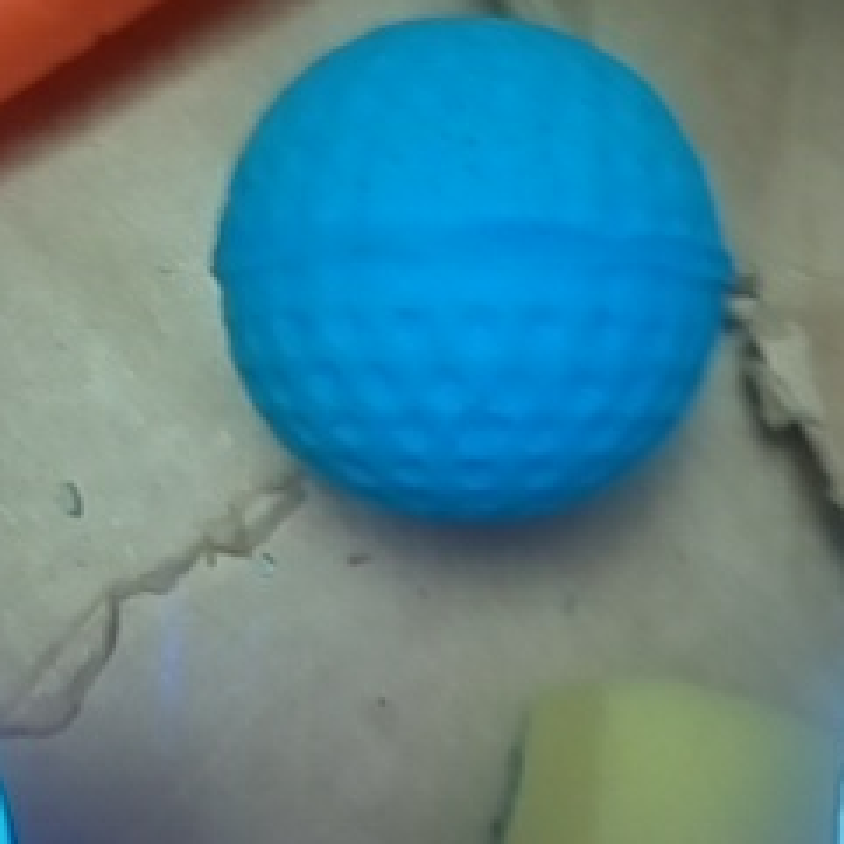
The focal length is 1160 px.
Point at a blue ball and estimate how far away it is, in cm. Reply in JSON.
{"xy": [467, 246], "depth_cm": 7.5}
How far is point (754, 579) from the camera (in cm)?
10.9
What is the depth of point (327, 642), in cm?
10.2
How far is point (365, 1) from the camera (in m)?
0.121
